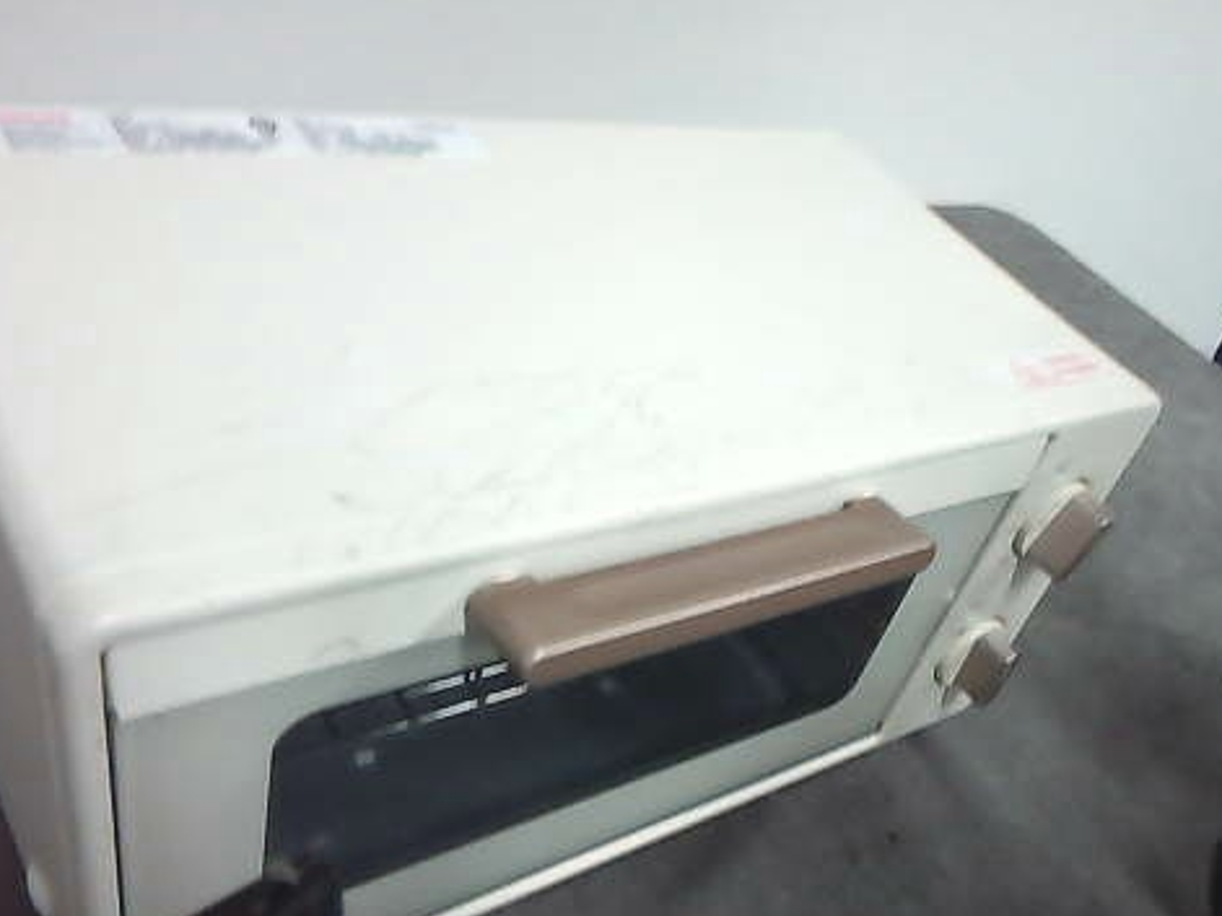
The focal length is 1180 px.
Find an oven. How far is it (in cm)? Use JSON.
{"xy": [502, 442], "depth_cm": 29.0}
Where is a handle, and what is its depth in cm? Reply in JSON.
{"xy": [699, 592], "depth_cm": 29.1}
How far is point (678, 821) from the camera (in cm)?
44.8
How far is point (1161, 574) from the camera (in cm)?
74.3
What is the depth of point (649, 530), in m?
0.295
